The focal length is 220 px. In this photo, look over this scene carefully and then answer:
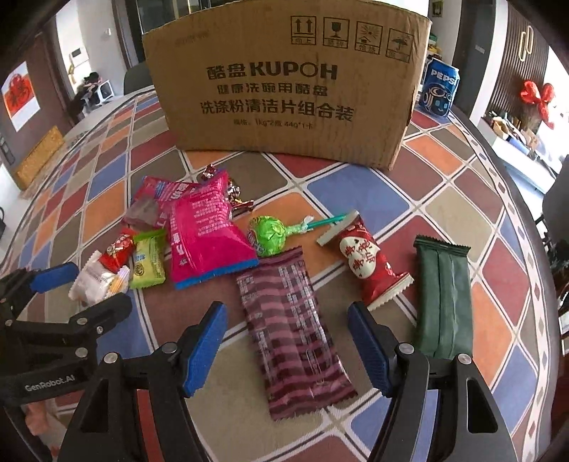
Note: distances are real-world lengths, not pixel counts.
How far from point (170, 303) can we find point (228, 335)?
0.153 feet

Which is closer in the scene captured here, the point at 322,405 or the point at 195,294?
the point at 322,405

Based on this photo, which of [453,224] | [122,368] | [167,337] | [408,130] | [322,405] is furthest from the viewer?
[408,130]

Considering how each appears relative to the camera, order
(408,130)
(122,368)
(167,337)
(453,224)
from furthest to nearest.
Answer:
(408,130)
(453,224)
(167,337)
(122,368)

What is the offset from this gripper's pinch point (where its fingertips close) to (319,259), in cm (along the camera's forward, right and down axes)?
(1.0, 1.9, -2.7)

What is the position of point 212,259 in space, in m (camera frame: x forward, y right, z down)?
(0.123, -0.044, 0.009)

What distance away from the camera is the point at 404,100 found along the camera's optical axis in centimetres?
11.7

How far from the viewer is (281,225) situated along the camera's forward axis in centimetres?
13.1

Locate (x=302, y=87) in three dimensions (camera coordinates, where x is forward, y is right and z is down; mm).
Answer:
(132, 11, -116)

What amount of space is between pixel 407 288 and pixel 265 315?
91mm

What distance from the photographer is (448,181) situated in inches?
7.13

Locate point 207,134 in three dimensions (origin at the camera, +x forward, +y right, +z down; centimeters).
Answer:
(18.8, -8.0, -11.0)

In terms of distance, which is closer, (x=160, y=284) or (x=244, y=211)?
(x=160, y=284)

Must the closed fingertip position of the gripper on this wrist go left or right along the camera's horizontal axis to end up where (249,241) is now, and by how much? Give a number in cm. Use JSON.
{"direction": "left", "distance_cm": 2.4}

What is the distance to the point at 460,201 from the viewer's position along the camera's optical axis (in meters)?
0.167

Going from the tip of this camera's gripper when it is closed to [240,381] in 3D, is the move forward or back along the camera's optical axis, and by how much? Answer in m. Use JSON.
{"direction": "back", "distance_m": 0.027}

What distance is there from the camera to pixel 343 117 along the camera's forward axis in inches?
5.77

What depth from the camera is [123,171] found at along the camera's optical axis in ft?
0.698

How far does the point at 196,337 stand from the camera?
80mm

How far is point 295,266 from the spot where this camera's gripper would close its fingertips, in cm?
2.4

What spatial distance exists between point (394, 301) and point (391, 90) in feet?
0.475

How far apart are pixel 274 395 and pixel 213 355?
3.9 cm

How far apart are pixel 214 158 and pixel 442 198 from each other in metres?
0.230

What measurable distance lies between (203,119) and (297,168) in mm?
103

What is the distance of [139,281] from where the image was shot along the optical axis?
124 millimetres

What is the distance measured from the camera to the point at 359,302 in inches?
4.22

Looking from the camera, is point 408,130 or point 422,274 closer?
point 422,274
